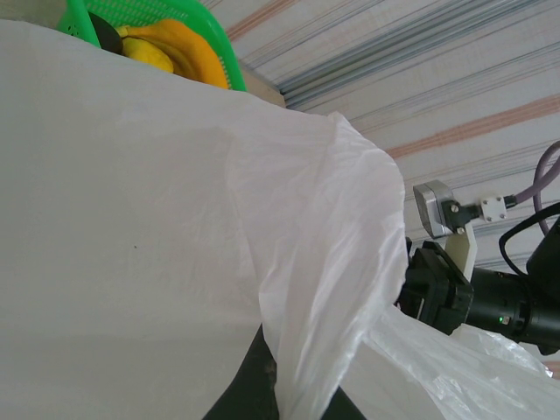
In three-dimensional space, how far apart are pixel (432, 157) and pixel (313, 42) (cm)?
38.6 centimetres.
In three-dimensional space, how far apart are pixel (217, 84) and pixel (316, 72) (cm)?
51.9 centimetres.
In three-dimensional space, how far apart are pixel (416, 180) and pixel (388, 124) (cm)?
15.5 centimetres.
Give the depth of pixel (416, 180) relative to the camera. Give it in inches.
32.1 inches.
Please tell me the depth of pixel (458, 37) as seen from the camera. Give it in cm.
77.0 centimetres.
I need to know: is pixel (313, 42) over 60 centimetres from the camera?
Yes.
